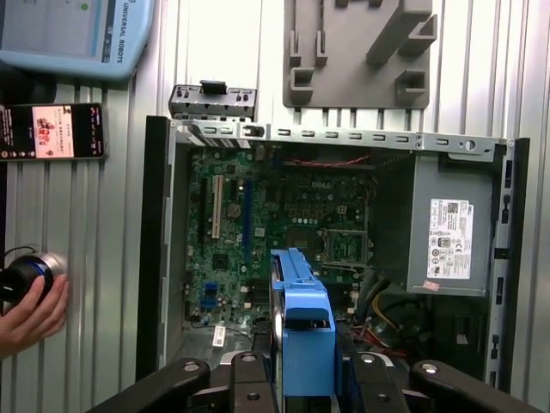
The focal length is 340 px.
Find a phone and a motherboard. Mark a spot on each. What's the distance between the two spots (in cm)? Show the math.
Phone: pixel (37, 132), depth ≈ 47.3 cm
Motherboard: pixel (256, 204), depth ≈ 47.0 cm
Gap in the image plane ≈ 32.5 cm
Depth gap = 47.3 - 47.0 = 0.3 cm
Total distance = √(gap in the image plane² + depth gap²) = √(32.5² + 0.3²) = 32.5 cm
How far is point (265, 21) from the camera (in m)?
0.482
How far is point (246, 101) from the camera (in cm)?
35.3
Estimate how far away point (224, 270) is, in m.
0.471
